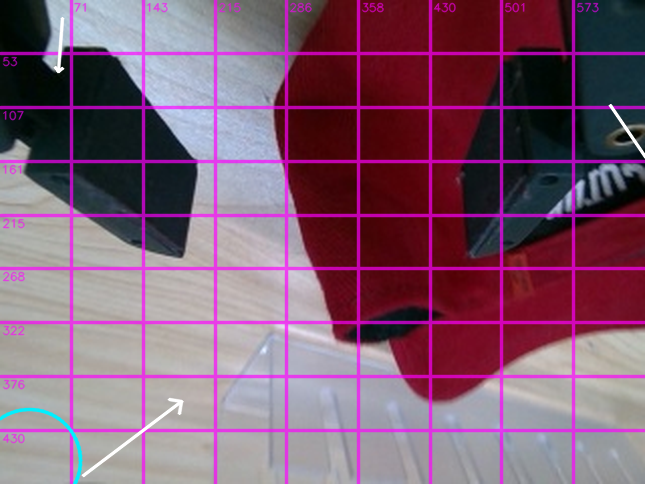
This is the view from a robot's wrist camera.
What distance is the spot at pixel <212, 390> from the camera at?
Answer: Somewhere near 9.6 in.
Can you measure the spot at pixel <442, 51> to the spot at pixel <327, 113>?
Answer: I'd say 1.6 in.
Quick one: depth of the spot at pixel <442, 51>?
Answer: 5.0 in, roughly.
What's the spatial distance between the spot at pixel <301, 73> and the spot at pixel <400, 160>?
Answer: That's roughly 1.7 in.
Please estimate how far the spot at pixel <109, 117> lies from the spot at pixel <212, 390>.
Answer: It's about 7.7 in.
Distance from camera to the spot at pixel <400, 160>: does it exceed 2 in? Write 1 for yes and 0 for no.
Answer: 1
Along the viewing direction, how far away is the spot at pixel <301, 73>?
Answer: The spot at pixel <301, 73> sits about 4.7 in away.
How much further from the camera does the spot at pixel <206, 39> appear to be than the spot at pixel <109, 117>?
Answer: Estimated 2.4 in.
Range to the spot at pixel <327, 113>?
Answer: 4.8 in, roughly.
